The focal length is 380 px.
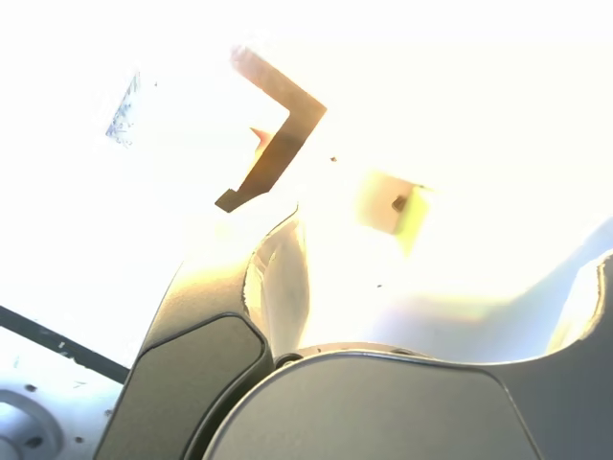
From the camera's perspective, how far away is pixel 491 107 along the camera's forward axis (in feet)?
0.743

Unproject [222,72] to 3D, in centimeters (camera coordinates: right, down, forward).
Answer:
(-4.8, -9.4, 22.0)

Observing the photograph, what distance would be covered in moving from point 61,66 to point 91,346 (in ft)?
0.697

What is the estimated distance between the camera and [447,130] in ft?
0.763

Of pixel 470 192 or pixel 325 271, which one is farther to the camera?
pixel 325 271

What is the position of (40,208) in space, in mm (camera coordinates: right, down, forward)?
(-182, -15, 256)

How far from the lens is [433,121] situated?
23.0cm

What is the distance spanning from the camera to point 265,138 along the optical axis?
236 millimetres

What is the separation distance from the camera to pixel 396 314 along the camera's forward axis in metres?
0.289

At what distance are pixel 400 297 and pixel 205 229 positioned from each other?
0.501 feet

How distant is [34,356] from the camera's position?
30.9 centimetres

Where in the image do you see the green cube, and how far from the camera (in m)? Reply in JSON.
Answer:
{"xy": [390, 204], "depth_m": 0.252}

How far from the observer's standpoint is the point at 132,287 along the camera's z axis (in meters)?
0.281

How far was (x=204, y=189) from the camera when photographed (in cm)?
24.9

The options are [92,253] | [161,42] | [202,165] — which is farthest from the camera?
[92,253]

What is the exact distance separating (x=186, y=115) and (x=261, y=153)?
5.1 cm

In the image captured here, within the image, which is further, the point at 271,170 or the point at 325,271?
the point at 325,271

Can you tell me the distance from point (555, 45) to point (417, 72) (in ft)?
0.259
